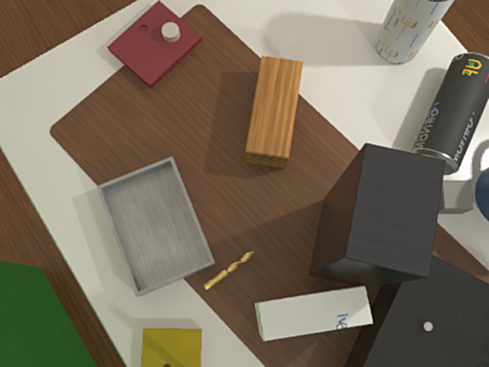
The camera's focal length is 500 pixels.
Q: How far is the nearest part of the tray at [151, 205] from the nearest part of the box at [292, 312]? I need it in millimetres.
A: 58
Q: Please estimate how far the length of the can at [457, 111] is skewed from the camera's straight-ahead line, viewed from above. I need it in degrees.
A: 27
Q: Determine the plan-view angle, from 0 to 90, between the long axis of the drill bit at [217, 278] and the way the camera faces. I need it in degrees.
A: 54
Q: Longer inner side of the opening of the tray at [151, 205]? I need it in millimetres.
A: 119
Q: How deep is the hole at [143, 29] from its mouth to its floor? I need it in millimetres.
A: 3
